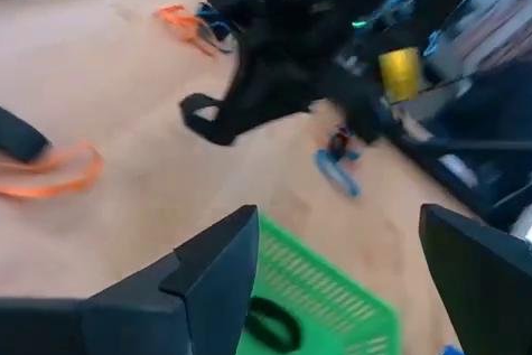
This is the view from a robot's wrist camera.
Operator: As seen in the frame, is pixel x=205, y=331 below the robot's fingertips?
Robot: yes
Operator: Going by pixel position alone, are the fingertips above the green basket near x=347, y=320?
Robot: yes
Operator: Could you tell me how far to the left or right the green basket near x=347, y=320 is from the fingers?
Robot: 25 mm to the right
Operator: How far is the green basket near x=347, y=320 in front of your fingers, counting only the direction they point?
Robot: 141 mm
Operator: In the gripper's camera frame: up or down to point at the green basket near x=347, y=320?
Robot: down
